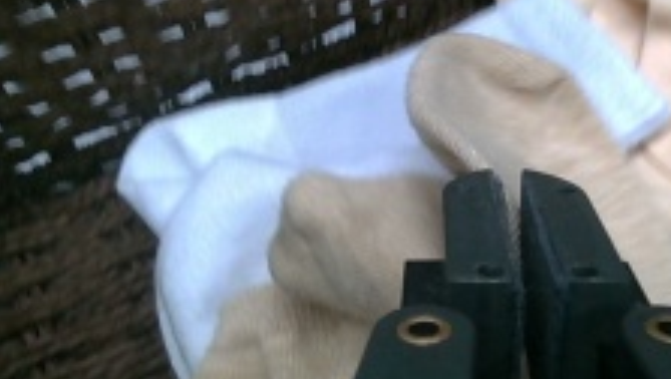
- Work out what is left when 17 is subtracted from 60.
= Subtracting 17 from 60 leaves 43.
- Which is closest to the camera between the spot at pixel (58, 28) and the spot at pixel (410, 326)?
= spot at pixel (410, 326)
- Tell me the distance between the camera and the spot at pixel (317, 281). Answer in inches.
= 4.3
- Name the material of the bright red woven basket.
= The woven basket is dark brown, not red; it looks like wicker.
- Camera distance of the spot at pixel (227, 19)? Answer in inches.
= 7.8
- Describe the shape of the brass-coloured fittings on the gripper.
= Round rings
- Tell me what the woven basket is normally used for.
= A woven basket is normally used for holding or storing things such as laundry.
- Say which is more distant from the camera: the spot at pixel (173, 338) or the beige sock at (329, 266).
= spot at pixel (173, 338)
